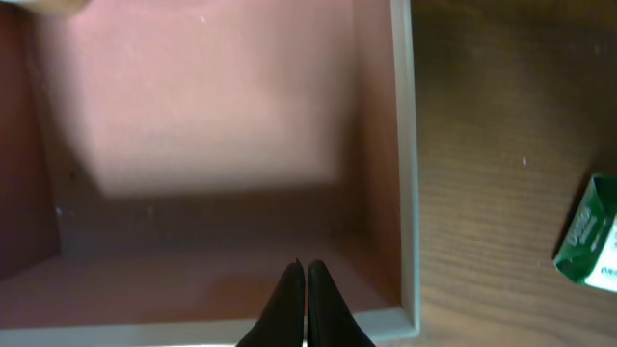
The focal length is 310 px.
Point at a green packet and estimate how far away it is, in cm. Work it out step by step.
Location: (589, 232)
Endpoints: (585, 190), (585, 285)
Apparent size = 285 - 190 = 95 px
Physical size ≈ 5.1 cm
Distance = focal length × physical size / apparent size = 310 × 5.1 / 95 = 16.6 cm
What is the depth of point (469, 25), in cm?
16.4
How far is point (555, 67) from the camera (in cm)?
16.4
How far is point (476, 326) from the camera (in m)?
0.183
